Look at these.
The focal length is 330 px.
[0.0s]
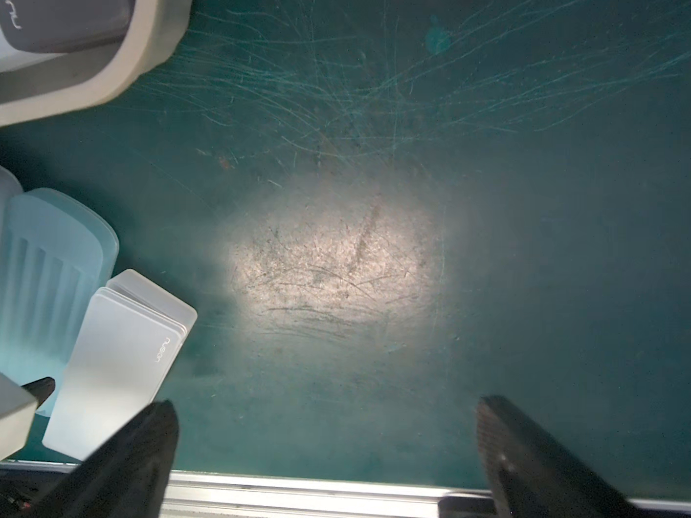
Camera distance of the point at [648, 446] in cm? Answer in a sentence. The camera is 27.1cm from the point at [648, 446].
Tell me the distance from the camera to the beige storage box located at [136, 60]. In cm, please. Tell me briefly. Around 12.8cm.
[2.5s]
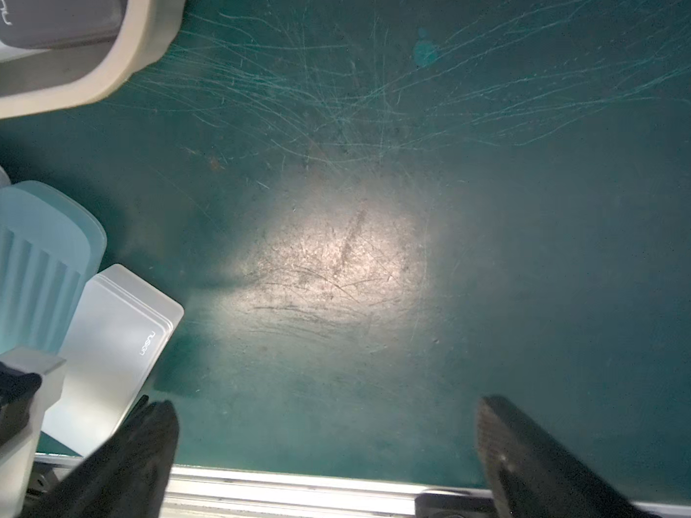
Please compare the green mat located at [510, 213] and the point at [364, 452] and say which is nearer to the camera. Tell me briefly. The green mat located at [510, 213], it seems.
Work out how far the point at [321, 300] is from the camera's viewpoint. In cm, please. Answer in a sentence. I'd say 24.4cm.
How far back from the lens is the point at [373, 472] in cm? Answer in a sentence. It's roughly 31.7cm from the lens.
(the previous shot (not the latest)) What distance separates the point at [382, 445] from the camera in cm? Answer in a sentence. The camera is 29.6cm from the point at [382, 445].
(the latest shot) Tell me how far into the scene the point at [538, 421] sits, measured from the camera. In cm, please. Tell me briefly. Somewhere near 27.6cm.
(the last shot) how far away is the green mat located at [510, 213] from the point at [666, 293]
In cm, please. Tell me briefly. About 11.1cm apart.
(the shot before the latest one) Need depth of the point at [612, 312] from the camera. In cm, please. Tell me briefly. About 22.8cm.
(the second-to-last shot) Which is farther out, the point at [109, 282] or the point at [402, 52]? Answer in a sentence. The point at [109, 282] sits farther back.
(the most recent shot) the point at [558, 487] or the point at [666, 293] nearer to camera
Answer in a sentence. It looks like the point at [558, 487] is nearer.
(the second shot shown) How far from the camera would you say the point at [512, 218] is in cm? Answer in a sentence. I'd estimate 21.1cm.
